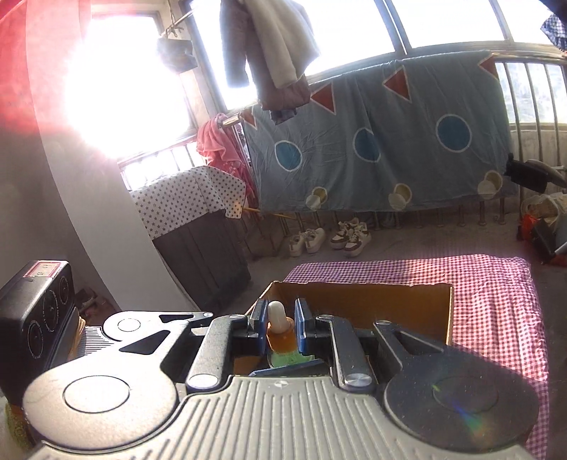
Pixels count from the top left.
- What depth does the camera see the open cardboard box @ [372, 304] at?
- 37.3 centimetres
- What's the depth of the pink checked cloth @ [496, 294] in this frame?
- 34.3 centimetres
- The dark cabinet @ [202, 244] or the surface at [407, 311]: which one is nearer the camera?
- the surface at [407, 311]
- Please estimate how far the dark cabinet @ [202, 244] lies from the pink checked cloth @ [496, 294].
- 123.9 centimetres
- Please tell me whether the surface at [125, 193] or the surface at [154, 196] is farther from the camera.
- the surface at [154, 196]
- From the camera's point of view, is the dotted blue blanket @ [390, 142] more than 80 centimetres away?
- yes
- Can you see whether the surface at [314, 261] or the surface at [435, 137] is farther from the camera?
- the surface at [314, 261]
